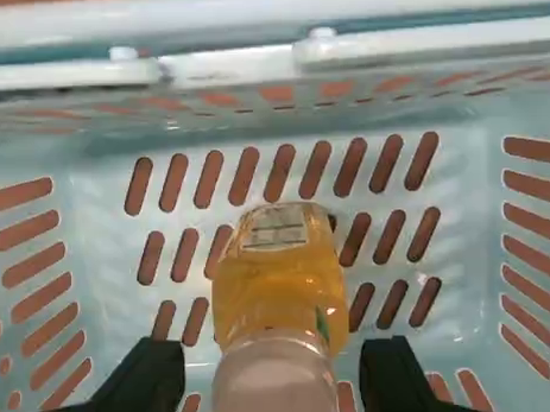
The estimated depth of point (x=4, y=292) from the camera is 23.0 cm.
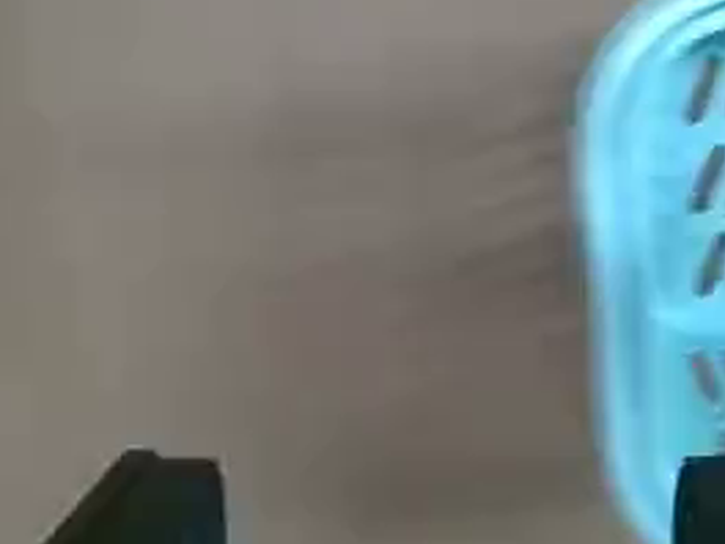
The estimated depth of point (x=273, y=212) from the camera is 56.5 cm.
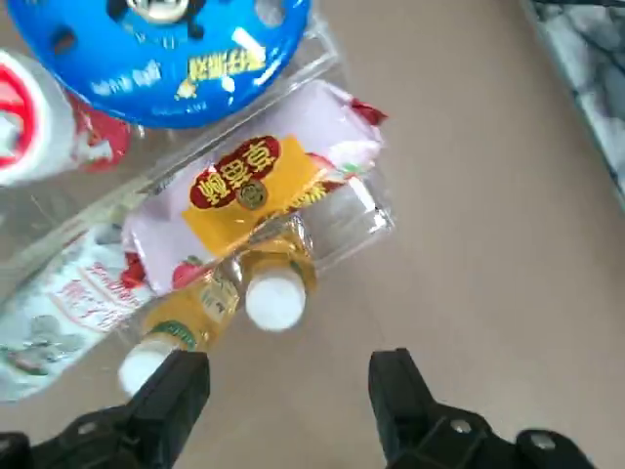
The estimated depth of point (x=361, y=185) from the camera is 39.6 cm.
